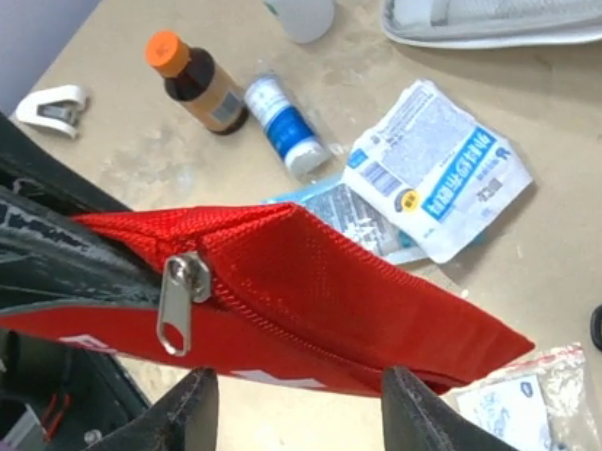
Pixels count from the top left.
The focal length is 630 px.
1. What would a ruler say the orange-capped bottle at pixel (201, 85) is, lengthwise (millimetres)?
98 mm
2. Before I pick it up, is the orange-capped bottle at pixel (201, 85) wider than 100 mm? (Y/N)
N
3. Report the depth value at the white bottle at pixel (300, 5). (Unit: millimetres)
478 mm
